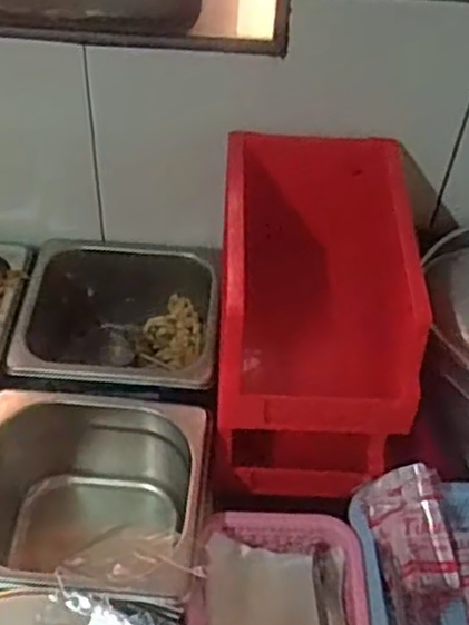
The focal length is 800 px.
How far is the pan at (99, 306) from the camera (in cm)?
72.2
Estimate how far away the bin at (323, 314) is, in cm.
62.6
